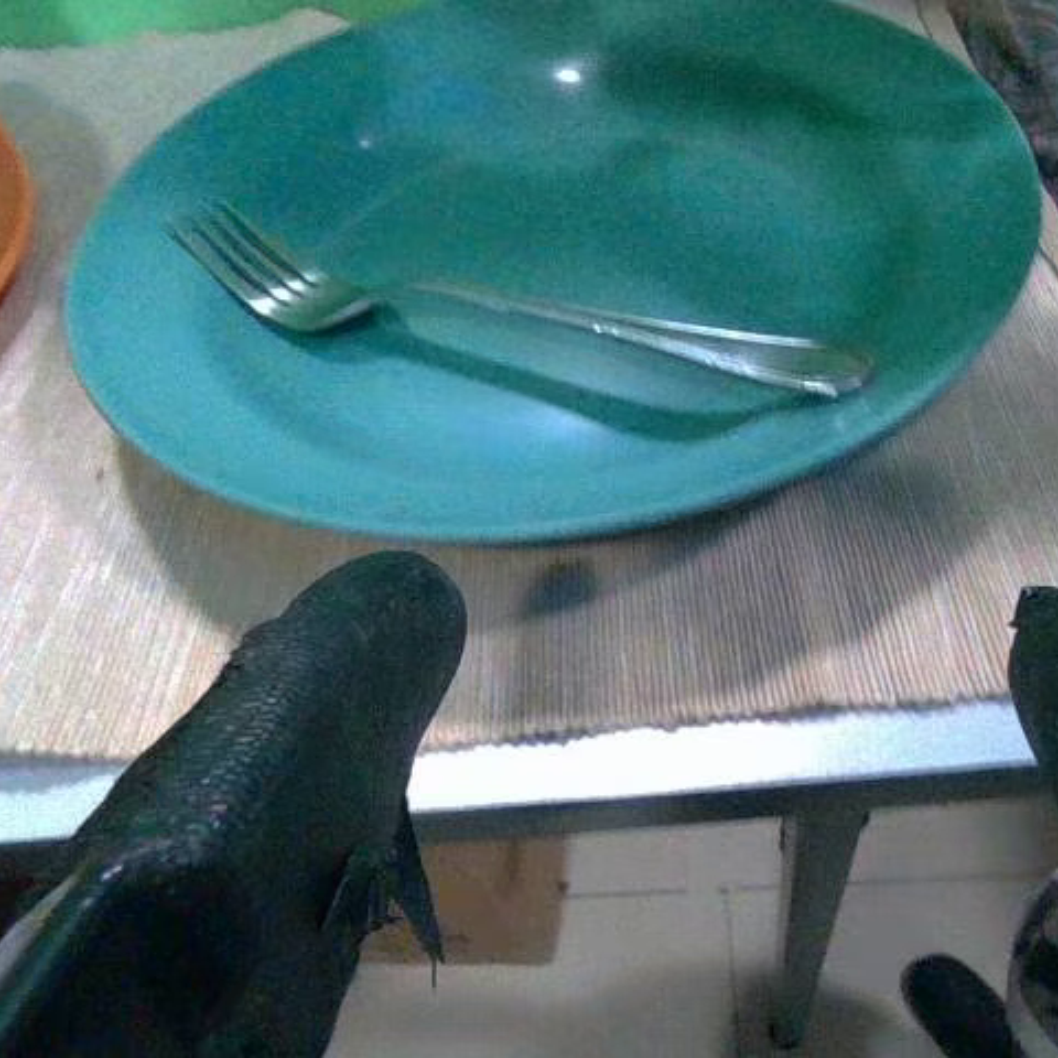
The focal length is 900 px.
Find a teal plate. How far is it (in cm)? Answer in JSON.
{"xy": [790, 166], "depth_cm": 23.8}
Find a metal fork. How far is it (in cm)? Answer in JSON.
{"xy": [285, 287], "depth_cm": 22.1}
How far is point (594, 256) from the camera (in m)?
0.23
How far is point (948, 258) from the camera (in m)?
0.19
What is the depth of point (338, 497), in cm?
16.2
